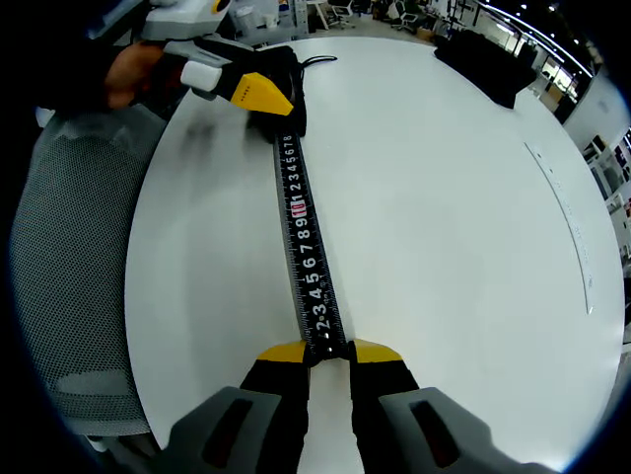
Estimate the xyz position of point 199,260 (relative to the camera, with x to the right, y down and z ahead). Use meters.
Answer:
(-0.100, 0.014, 0.148)

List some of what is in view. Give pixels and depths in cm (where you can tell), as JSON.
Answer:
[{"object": "grey mesh chair", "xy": [69, 287]}, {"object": "blade", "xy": [303, 211], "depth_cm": 14.0}]

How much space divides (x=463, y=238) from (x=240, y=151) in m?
0.223

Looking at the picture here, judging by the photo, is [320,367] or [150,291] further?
[150,291]

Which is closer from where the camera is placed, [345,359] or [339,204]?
[345,359]

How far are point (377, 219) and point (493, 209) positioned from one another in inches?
4.98

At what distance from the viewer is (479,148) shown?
0.181 m

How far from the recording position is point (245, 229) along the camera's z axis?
155 mm

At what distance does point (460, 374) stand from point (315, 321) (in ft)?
0.396

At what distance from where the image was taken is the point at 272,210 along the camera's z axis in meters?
0.159

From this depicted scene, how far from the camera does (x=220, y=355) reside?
12.2cm

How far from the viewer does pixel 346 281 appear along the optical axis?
0.138 meters

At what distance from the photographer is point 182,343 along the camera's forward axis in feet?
0.407

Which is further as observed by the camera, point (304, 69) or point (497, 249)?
point (304, 69)

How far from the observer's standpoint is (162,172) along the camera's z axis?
18.9 centimetres

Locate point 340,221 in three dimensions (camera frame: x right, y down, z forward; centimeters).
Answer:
(1.2, -1.5, 15.3)

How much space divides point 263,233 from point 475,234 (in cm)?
17.6

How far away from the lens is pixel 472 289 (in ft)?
0.427
